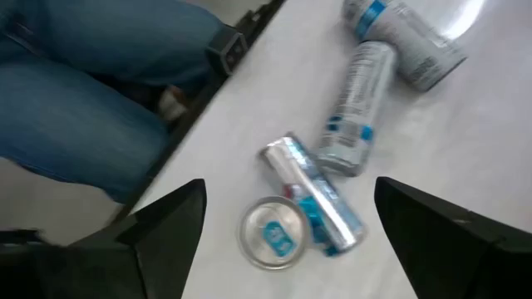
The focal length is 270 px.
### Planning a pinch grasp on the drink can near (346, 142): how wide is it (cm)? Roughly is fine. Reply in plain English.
roughly 5 cm

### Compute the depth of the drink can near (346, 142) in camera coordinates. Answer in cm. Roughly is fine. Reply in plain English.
Around 29 cm.

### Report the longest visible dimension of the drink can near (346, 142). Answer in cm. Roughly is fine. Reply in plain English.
Roughly 16 cm at its longest.

